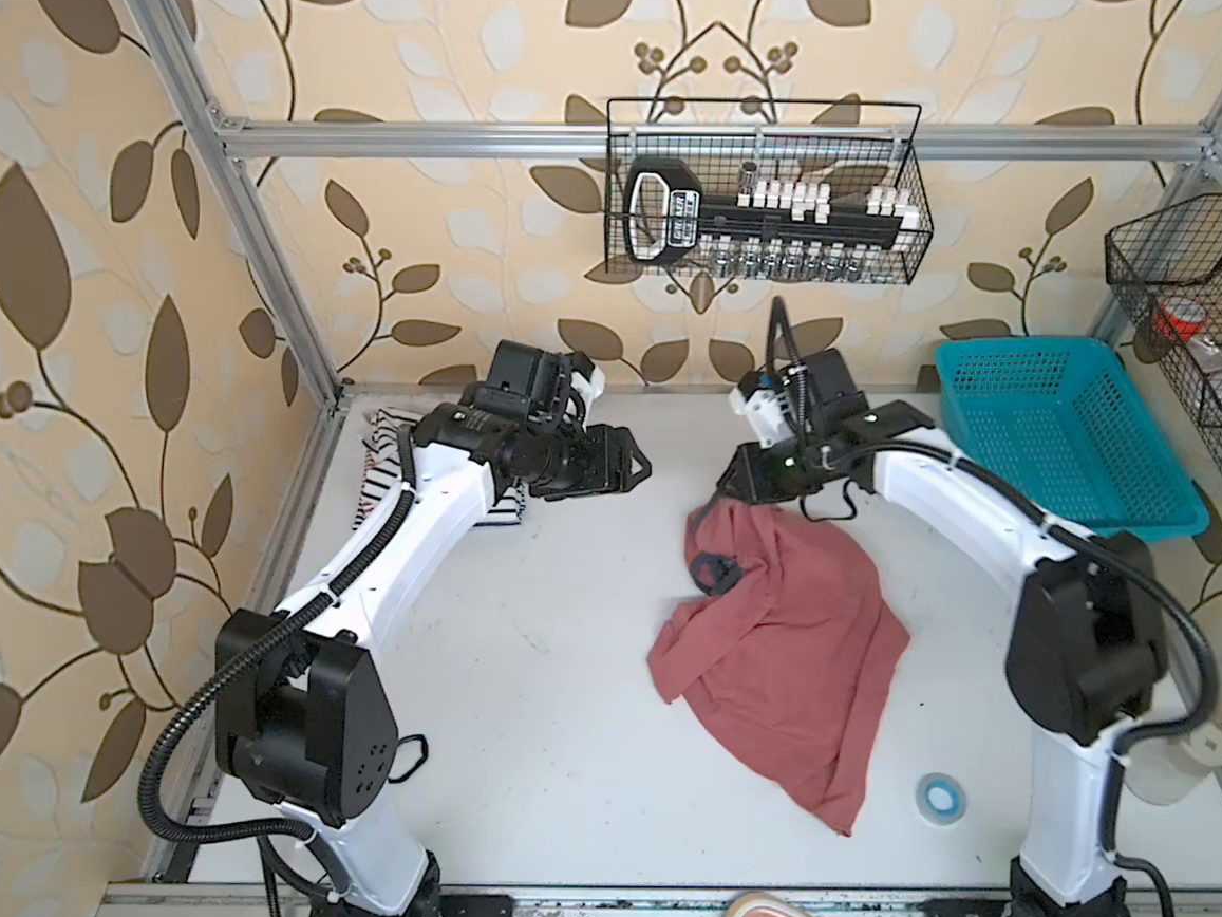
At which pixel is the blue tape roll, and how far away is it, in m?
(940, 796), 0.843 m
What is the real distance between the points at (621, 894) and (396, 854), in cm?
26.7
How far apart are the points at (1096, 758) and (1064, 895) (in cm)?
15.5
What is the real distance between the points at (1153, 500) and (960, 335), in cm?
34.7
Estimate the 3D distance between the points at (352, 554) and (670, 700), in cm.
49.9
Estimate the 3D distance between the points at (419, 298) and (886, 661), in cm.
80.4
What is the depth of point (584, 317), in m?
1.154
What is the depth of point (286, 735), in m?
0.483
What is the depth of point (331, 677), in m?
0.446
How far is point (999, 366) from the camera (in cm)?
116.5
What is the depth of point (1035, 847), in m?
0.653
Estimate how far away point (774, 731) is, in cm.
89.2
